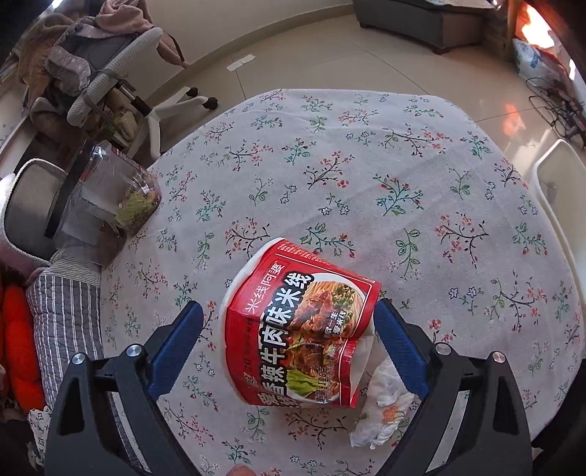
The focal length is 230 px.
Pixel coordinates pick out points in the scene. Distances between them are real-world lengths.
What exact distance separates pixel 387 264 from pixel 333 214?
7.0 centimetres

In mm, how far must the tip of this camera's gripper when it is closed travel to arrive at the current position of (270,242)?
49

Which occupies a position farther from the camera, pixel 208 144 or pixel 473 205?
pixel 208 144

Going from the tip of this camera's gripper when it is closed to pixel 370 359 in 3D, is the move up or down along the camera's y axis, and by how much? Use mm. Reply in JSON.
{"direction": "down", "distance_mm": 62}

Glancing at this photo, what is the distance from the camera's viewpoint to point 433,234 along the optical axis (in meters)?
0.170

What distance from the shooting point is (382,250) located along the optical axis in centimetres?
18.3

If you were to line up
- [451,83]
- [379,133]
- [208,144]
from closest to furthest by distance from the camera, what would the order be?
[379,133] < [208,144] < [451,83]

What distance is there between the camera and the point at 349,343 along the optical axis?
108 millimetres

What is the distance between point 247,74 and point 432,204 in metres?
1.126

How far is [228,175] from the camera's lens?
27.7 centimetres

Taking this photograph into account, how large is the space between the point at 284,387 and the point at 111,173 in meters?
0.337

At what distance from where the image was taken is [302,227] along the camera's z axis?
219 millimetres

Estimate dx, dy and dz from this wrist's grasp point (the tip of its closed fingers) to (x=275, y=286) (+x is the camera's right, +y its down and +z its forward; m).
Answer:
(-0.008, -0.009, 0.002)

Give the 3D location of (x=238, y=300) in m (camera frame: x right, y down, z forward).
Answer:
(-0.030, 0.035, 0.129)

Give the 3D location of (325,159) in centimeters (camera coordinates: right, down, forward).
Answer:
(4.0, -9.2, 23.6)

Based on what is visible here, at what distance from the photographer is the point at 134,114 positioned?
3.789ft

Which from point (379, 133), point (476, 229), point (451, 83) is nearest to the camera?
point (476, 229)

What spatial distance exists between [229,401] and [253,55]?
58.81 inches

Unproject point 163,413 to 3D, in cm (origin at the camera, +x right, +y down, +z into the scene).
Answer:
(-16.6, 22.7, 20.0)

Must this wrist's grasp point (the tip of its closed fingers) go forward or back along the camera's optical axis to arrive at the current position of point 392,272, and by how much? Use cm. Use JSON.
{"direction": "forward", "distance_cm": 4.4}

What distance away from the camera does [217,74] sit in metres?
1.017

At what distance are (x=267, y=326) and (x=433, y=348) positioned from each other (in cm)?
8.6

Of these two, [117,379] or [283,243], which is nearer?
[117,379]

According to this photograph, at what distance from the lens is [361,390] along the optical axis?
153mm

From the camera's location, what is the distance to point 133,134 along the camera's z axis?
1.158 metres

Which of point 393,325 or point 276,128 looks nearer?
point 393,325
